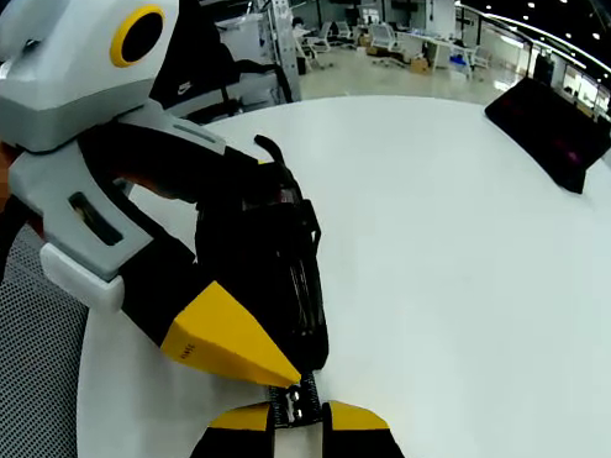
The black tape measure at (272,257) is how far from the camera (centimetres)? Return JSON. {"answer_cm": 9.5}
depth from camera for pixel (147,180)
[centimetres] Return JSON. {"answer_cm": 13.2}
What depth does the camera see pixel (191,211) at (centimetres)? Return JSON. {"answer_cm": 24.7}
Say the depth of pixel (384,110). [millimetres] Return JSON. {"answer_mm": 375}
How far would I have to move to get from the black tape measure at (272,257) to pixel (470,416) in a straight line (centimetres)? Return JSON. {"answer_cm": 14.0}
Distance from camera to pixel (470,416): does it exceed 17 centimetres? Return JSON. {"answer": false}
